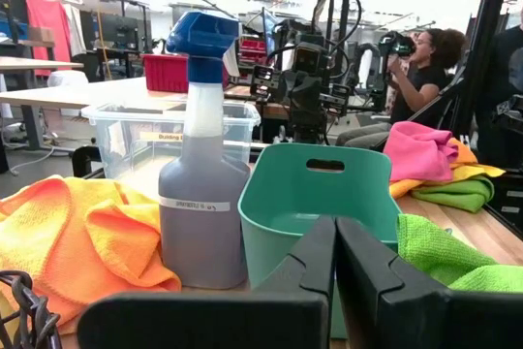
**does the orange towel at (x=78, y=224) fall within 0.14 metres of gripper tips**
No

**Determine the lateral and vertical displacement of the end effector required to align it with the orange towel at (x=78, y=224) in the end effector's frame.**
Left: 0.247 metres, then down: 0.099 metres

